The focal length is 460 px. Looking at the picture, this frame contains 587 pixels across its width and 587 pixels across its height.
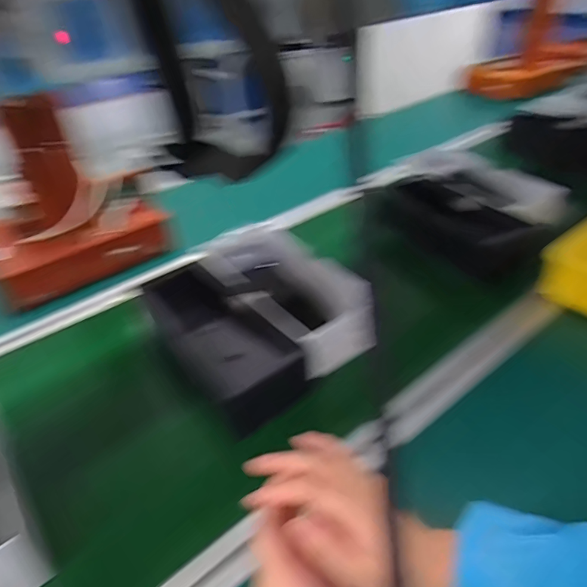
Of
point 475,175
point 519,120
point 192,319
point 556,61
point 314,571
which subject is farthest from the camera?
point 556,61

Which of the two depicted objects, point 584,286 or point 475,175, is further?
point 475,175

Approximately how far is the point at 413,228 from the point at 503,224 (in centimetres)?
14.9

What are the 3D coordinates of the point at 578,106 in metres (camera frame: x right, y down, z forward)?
(0.643, -0.422, 1.031)

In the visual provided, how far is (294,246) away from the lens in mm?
665

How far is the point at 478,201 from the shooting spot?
2.394ft

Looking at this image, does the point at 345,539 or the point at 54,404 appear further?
the point at 54,404

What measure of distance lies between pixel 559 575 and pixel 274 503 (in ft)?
0.661

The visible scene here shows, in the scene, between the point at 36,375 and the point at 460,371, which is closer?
the point at 460,371

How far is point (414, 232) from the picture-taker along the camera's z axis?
79.2 cm

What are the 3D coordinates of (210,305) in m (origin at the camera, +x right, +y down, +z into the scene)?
(-0.104, 0.015, 0.573)

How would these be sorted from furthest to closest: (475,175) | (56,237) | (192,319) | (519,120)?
(519,120) > (475,175) > (56,237) > (192,319)

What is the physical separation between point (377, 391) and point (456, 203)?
335mm

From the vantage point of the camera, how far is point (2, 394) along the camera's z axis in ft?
2.298

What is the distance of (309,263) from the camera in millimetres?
649

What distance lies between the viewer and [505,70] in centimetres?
133.2

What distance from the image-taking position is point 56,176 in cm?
67.7

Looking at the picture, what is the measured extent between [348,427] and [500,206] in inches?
16.71

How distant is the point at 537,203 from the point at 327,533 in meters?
0.732

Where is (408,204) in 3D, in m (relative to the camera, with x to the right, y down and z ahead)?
(0.195, -0.151, 0.774)

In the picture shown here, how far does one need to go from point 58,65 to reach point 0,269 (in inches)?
20.15

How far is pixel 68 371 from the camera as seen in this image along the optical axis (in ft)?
2.492

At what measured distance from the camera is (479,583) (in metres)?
0.319
